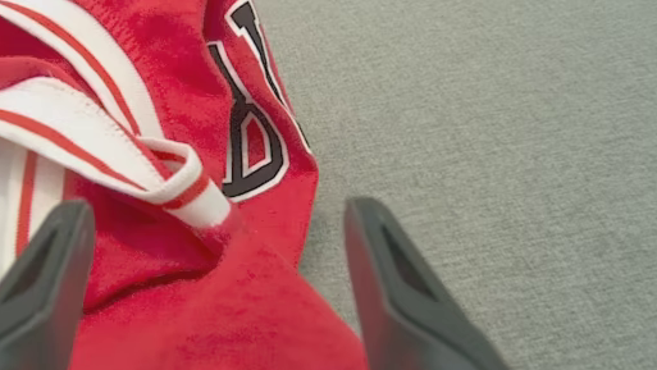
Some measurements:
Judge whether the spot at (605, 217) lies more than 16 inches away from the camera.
no
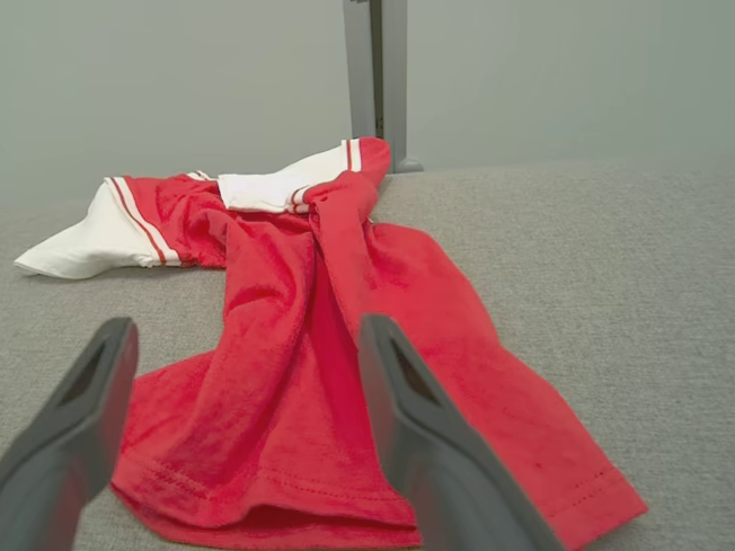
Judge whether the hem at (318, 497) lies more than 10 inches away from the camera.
no
